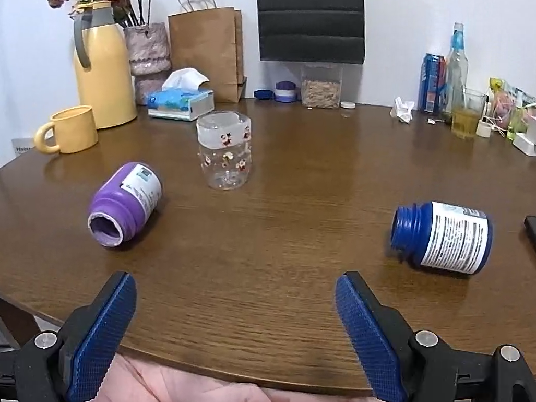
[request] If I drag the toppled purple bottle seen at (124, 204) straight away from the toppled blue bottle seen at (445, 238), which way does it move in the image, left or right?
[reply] left
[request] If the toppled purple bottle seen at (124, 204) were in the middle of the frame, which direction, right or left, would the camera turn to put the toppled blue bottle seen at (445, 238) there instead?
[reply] right
